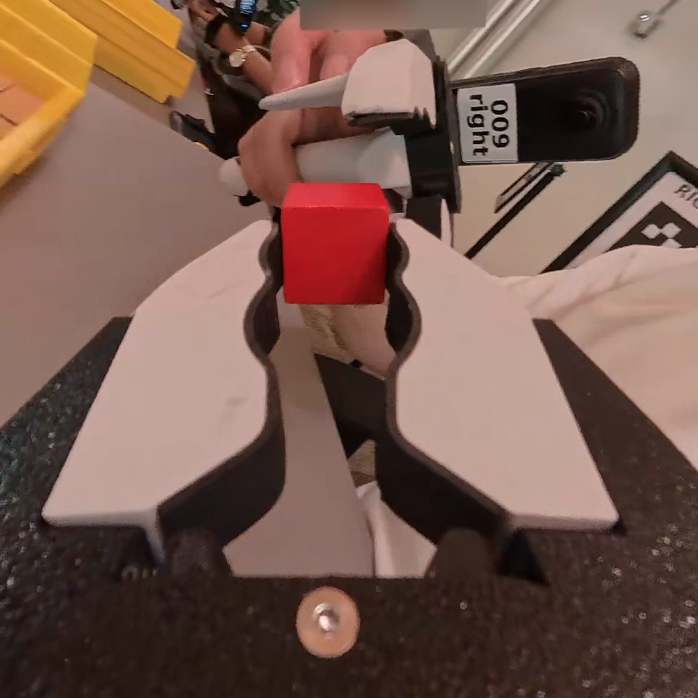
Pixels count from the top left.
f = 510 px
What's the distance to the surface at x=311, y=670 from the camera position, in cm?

The distance between the lens and the surface at x=311, y=670 is 5.1cm.

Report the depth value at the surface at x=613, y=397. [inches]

The range from the camera to the surface at x=613, y=397 is 3.2in.

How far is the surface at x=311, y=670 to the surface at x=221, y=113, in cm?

As the crow flies, the surface at x=311, y=670 to the surface at x=221, y=113 is 129.3cm.

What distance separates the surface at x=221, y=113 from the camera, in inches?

The surface at x=221, y=113 lies at roughly 45.2in from the camera.

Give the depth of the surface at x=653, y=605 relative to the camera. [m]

The estimated depth of the surface at x=653, y=605 from the camera is 0.060m.

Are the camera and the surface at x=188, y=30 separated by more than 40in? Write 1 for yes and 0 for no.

1

